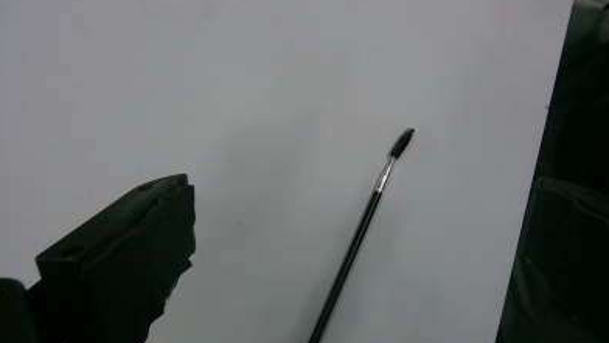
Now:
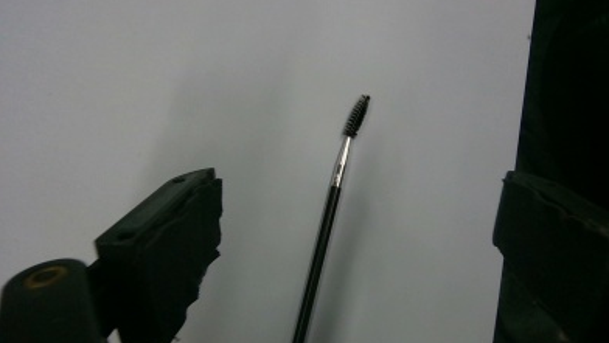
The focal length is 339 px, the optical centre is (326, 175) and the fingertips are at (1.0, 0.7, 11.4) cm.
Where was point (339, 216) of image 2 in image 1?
[377, 217]
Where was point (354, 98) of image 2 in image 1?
[400, 130]
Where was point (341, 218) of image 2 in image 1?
[378, 219]
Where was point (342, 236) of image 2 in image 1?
[378, 233]
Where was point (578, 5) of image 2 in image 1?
[589, 91]
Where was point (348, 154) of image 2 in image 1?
[391, 169]
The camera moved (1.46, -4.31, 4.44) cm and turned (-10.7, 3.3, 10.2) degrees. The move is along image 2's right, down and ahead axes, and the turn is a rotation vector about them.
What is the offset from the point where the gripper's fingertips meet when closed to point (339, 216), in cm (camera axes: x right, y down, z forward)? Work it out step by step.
Match in image 1: (377, 217)
Lens distortion: small
Corrected for the turn = (377, 217) rotated by (10.7, -3.3, -10.2) degrees = (358, 146)
Disparity in y = 146 - 216 = -70 px
Pixels from centre = 146 - 175 = -29 px
Depth = (focal length * move down - pixels from centre * move ahead) / disparity = (339 * (-4.31) - (-29) * 4.44) / (-70) = (-1461.09 - (-128.76)) / (-70) = -1332.33 / (-70) = 19.0 cm
Right of the camera = (x - centre x) * depth / focal length = (339 - 326) * 19.0 / 339 = 0.7 cm
Down from the camera = (y - centre y) * depth / focal length = (216 - 175) * 19.0 / 339 = 2.3 cm
Offset = (right, down, depth) - fingertips = (0.7, 2.3, 19.0) - (1.0, 0.7, 11.4) = (-0.3, 1.6, 7.6) cm
If I closed now, would that point be between the fingertips? no
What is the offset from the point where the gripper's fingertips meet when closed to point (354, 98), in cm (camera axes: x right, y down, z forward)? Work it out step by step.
Match in image 1: (400, 130)
Lens distortion: small
Corrected for the turn = (400, 130) rotated by (10.7, -3.3, -10.2) degrees = (368, 53)
Disparity in y = 53 - 98 = -45 px
Pixels from centre = 53 - 175 = -122 px
Depth = (focal length * move down - pixels from centre * move ahead) / disparity = (339 * (-4.31) - (-122) * 4.44) / (-45) = (-1461.09 - (-541.68)) / (-45) = -919.41 / (-45) = 20.4 cm
Right of the camera = (x - centre x) * depth / focal length = (354 - 326) * 20.4 / 339 = 1.7 cm
Down from the camera = (y - centre y) * depth / focal length = (98 - 175) * 20.4 / 339 = -4.6 cm
Offset = (right, down, depth) - fingertips = (1.7, -4.6, 20.4) - (1.0, 0.7, 11.4) = (0.7, -5.3, 9.0) cm
If I closed now, would that point be between the fingertips? no
